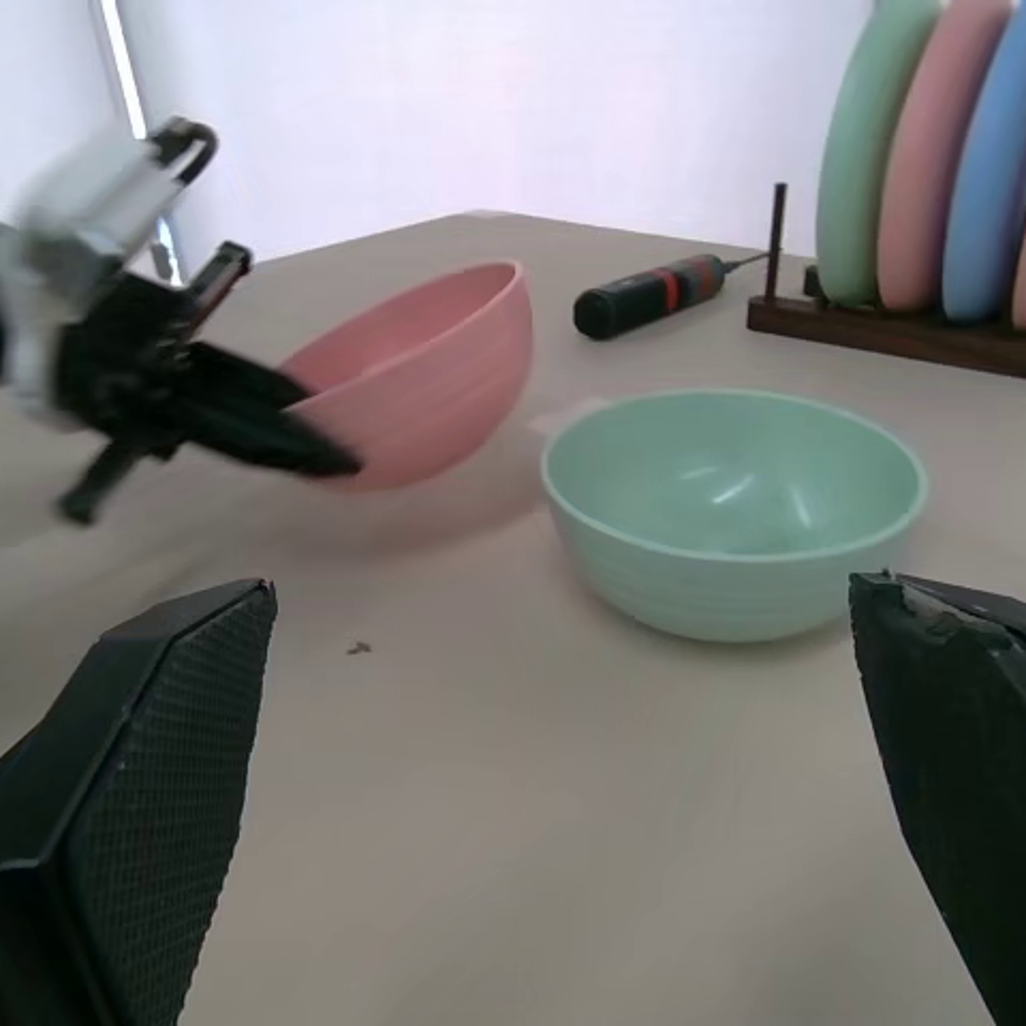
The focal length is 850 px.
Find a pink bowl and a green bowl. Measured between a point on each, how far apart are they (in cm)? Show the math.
Pink bowl: at (415, 379), depth ≈ 32.4 cm
Green bowl: at (719, 514), depth ≈ 34.4 cm
Gap in the image plane ≈ 13.2 cm
Depth gap = 34.4 - 32.4 = 2.0 cm
Distance = √(gap in the image plane² + depth gap²) = √(13.2² + 2.0²) = 13.4 cm
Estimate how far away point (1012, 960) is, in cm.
6.9
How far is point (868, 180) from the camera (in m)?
0.477
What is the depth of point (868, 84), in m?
0.465
